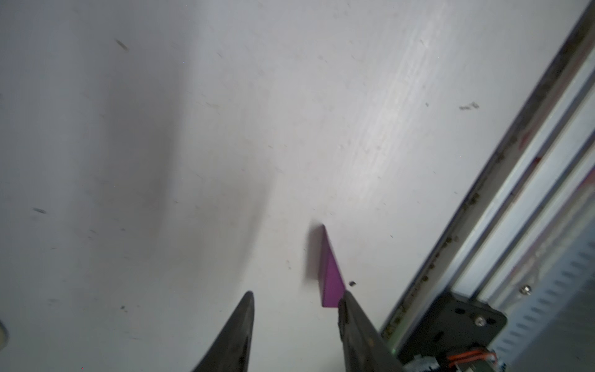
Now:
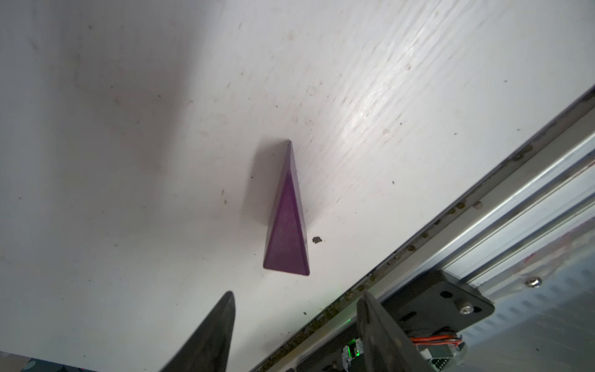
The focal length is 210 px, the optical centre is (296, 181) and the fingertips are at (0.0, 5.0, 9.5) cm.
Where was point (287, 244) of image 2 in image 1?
[334, 290]
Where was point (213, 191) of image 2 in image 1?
[282, 262]
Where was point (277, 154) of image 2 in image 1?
[318, 233]
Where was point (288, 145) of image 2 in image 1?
[323, 227]
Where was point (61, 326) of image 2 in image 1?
out of view
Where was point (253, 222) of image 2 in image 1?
[308, 279]
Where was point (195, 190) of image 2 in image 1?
[271, 264]
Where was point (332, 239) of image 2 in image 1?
[363, 281]
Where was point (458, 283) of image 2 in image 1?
[468, 301]
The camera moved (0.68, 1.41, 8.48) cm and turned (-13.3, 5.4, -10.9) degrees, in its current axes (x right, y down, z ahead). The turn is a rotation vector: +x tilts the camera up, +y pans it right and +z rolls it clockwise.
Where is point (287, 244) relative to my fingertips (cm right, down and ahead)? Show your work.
In image 1: (334, 290)
Lens distortion: small, but non-square pixels can throw off triangulation
Depth by eye: about 10.3 cm
Right of the camera: about -0.4 cm
Down from the camera: about 2.9 cm
Offset = (right, down, depth) - fingertips = (-0.4, 2.9, 10.3) - (0.0, 5.0, 9.5) = (-0.4, -2.1, 0.8) cm
Would the fingertips close on that exact spot? no
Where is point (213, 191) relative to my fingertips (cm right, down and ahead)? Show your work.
In image 1: (282, 262)
Lens distortion: small
Corrected for the turn = (282, 262) rotated by (13.3, -5.4, 10.9) degrees = (253, 205)
Disparity in x = 253 - 213 = 40 px
Pixels from centre = 253 - 296 = -43 px
Depth = (focal length * move right - pixels from centre * move ahead) / disparity = (210 * 0.68 - (-43) * 8.48) / 40 = (142.8 - (-364.64)) / 40 = 507.44 / 40 = 12.7 cm
Right of the camera = (x - centre x) * depth / focal length = (213 - 296) * 12.7 / 210 = -5.0 cm
Down from the camera = (y - centre y) * depth / focal length = (191 - 181) * 12.7 / 210 = 0.6 cm
Offset = (right, down, depth) - fingertips = (-5.0, 0.6, 12.7) - (0.0, 5.0, 9.5) = (-5.0, -4.4, 3.2) cm
Would the fingertips close on that exact spot? no
